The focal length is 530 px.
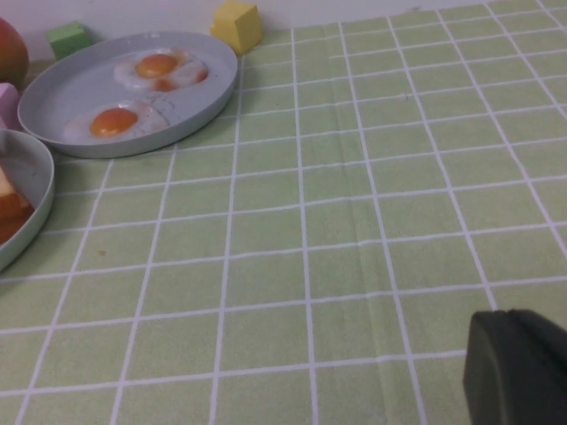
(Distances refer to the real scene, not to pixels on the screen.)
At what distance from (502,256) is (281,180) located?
0.150 m

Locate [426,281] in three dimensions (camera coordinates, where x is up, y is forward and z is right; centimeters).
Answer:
(-3.7, 28.7, 7.7)

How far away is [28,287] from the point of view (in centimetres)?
32.8

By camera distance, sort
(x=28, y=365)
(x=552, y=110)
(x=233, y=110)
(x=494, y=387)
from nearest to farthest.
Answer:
(x=494, y=387)
(x=28, y=365)
(x=552, y=110)
(x=233, y=110)

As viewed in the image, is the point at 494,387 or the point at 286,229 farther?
the point at 286,229

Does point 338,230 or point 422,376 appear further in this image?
point 338,230

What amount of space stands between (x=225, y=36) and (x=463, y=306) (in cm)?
35.3

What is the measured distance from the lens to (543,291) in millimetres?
271

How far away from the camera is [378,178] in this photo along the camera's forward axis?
35.5cm

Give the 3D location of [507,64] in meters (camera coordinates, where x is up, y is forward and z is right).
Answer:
(0.121, 0.436, 0.182)

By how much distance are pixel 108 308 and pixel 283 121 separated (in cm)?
19.8

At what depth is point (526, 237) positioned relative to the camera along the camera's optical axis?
0.979ft

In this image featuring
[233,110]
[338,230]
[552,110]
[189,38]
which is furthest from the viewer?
[189,38]

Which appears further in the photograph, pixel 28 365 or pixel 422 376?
pixel 28 365

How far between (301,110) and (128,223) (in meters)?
0.164

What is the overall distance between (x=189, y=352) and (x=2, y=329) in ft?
0.377

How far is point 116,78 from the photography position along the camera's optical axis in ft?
1.631

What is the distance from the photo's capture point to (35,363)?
0.287 meters

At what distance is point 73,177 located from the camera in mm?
405

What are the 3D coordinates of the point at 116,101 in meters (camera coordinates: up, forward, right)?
(0.097, 0.471, -0.145)

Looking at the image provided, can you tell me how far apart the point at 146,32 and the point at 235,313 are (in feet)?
1.137

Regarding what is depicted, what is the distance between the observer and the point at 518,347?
0.306 ft

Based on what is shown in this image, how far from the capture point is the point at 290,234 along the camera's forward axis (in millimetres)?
328
